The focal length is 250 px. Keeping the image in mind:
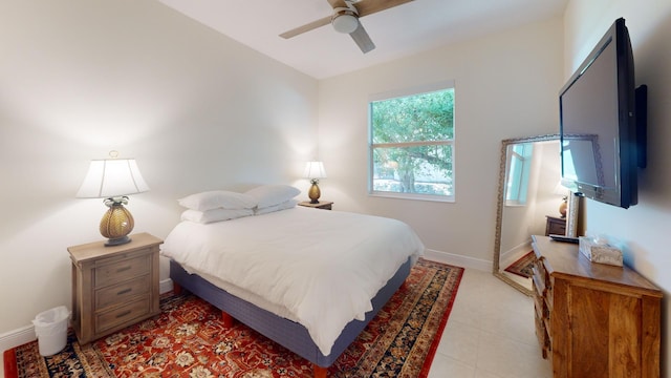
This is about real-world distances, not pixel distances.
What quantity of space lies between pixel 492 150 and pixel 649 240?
6.60 ft

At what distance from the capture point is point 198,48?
2723mm

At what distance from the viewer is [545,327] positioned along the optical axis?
1.49m

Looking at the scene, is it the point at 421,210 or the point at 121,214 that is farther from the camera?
the point at 421,210

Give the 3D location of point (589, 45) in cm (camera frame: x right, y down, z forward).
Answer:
(183, -103, 180)

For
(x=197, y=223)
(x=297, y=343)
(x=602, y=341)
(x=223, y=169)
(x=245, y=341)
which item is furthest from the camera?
(x=223, y=169)

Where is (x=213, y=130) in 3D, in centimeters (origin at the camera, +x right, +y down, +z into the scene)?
(-142, -68, 291)

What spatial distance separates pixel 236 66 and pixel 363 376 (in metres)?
3.39

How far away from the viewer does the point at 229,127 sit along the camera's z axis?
3.06 meters

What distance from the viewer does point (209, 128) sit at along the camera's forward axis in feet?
9.41

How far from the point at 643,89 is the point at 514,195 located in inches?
71.5

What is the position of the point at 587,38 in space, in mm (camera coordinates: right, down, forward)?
(1881, -1122, 1864)

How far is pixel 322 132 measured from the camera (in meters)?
4.38

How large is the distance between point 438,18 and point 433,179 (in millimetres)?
1891

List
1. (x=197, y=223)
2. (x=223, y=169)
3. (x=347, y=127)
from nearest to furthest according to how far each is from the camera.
(x=197, y=223) → (x=223, y=169) → (x=347, y=127)

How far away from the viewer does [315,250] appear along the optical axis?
1647 millimetres

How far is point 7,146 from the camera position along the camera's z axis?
1.71m

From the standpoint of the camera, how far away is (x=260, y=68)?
3391 mm

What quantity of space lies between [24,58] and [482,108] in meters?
4.14

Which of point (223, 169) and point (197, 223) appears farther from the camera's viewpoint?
point (223, 169)

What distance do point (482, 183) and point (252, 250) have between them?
2734mm

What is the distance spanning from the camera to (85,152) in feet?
6.66

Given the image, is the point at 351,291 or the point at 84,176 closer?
the point at 351,291
